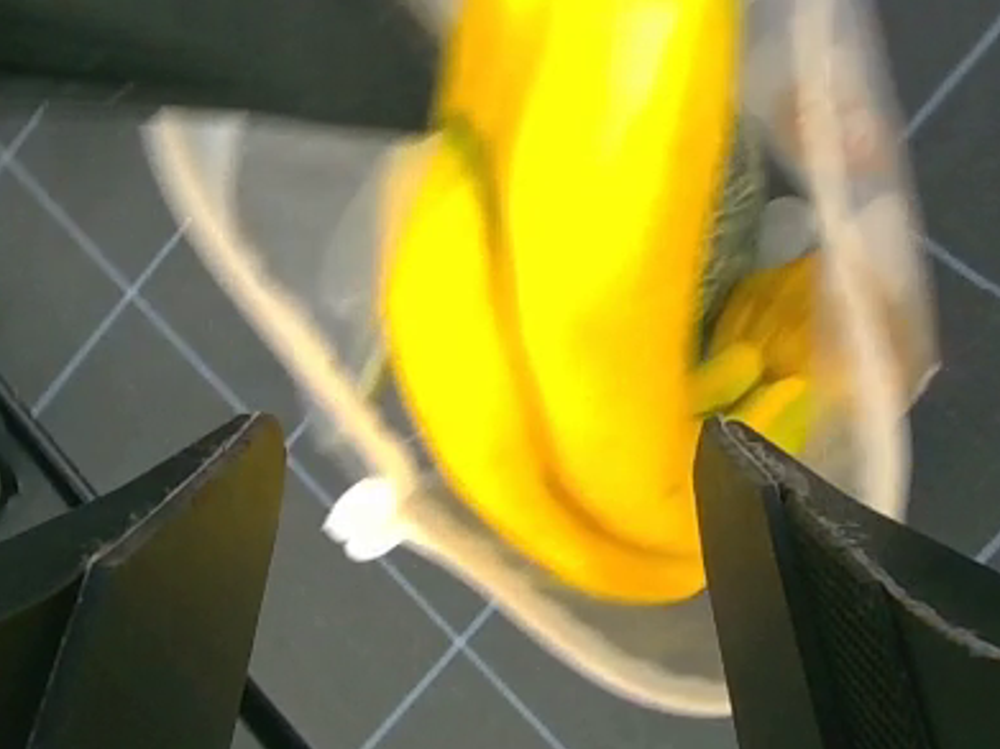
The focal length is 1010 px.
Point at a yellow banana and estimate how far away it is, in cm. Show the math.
Pixel: (615, 167)
Edges: (504, 192), (715, 209)
Size in pixels = √((715 − 504)² + (209 − 192)²) = 212 px
True size ≈ 3.5 cm
Depth = focal length × true size ÷ size in pixels = 1010 × 3.5 ÷ 212 = 16.7 cm
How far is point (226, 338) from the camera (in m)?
0.421
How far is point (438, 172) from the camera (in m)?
0.177
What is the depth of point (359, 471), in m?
0.393
